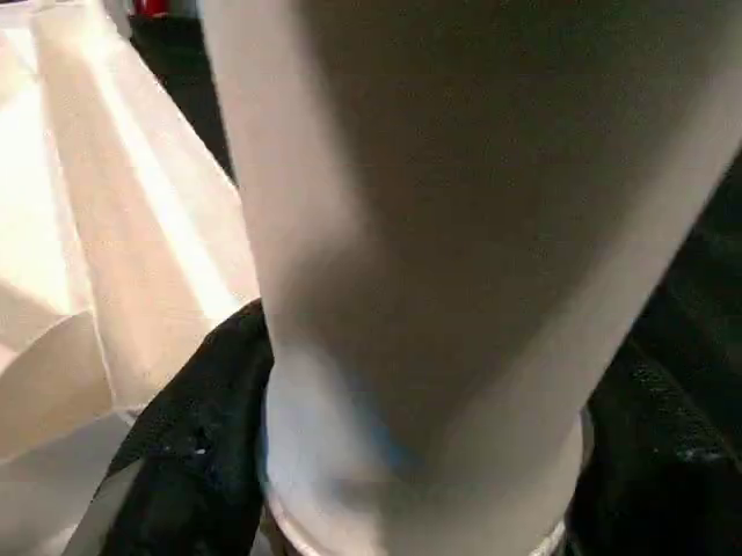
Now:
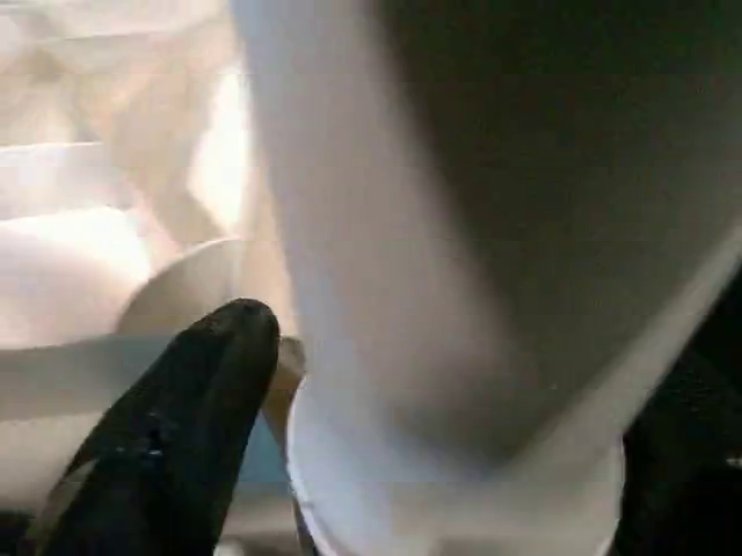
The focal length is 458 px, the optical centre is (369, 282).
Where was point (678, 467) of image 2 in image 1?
on the gripper
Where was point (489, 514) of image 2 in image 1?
out of view
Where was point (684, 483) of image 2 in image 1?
on the gripper
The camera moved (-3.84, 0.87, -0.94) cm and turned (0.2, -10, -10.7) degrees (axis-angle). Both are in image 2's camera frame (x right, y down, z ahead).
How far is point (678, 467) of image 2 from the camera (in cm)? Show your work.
Match in image 1: it moves with the camera, so can't triangulate
Depth by eye ≈ 6.4 cm
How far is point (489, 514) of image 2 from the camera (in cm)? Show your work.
Match in image 1: out of view, so can't triangulate
Depth by eye ≈ 7.1 cm
